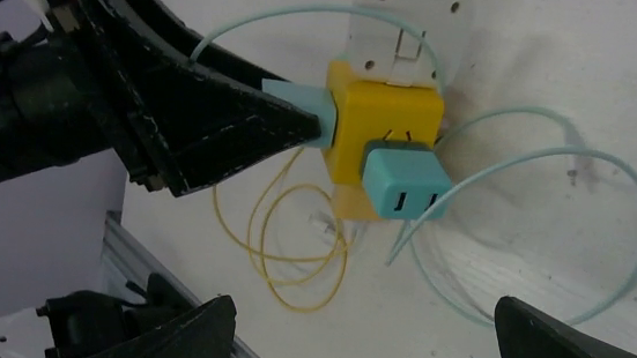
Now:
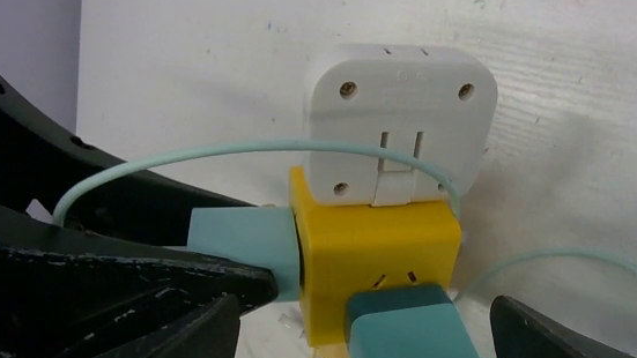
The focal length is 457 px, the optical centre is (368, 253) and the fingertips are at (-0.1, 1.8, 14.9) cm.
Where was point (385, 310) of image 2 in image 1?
[390, 148]
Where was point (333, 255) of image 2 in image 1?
[360, 108]
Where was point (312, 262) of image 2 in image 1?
[344, 109]
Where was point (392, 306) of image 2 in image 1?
[394, 147]
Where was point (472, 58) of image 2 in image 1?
out of view
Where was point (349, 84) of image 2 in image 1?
out of view
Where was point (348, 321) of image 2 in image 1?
[364, 158]
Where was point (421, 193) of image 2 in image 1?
[419, 79]
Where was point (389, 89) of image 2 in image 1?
out of view
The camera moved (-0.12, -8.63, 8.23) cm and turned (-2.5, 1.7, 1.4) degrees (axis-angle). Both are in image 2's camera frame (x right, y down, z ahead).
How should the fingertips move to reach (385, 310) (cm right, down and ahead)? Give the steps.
Same point in image 1: (390, 148)
Lens distortion: small
Corrected for the turn = (390, 148) rotated by (2.5, -1.7, -1.4) degrees = (374, 127)
Parallax in y = 127 - 310 = -183 px
Pixels from centre = 127 - 253 = -126 px
Depth = (focal length * move down - pixels from centre * move ahead) / parallax = (457 * (-8.63) - (-126) * 8.23) / (-183) = (-3943.91 - (-1036.98)) / (-183) = -2906.93 / (-183) = 15.9 cm
Right of the camera = (x - centre x) * depth / focal length = (385 - 368) * 15.9 / 457 = 0.6 cm
Down from the camera = (y - centre y) * depth / focal length = (310 - 253) * 15.9 / 457 = 2.0 cm
From the fingertips = (right, down, depth) - fingertips = (0.6, 2.0, 15.9) - (-0.1, 1.8, 14.9) = (0.7, 0.2, 1.0) cm
If I closed now, would that point be between the fingertips? yes
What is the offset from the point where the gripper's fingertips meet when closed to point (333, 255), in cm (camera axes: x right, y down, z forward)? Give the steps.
Same point in image 1: (360, 108)
Lens distortion: small
Corrected for the turn = (360, 108) rotated by (2.5, -1.7, -1.4) degrees = (342, 86)
Parallax in y = 86 - 255 = -169 px
Pixels from centre = 86 - 253 = -167 px
Depth = (focal length * move down - pixels from centre * move ahead) / parallax = (457 * (-8.63) - (-167) * 8.23) / (-169) = (-3943.91 - (-1374.41)) / (-169) = -2569.5 / (-169) = 15.2 cm
Right of the camera = (x - centre x) * depth / focal length = (333 - 368) * 15.2 / 457 = -1.2 cm
Down from the camera = (y - centre y) * depth / focal length = (255 - 253) * 15.2 / 457 = 0.1 cm
From the fingertips = (right, down, depth) - fingertips = (-1.2, 0.1, 15.2) - (-0.1, 1.8, 14.9) = (-1.1, -1.7, 0.3) cm
If I closed now, would that point be between the fingertips? maybe
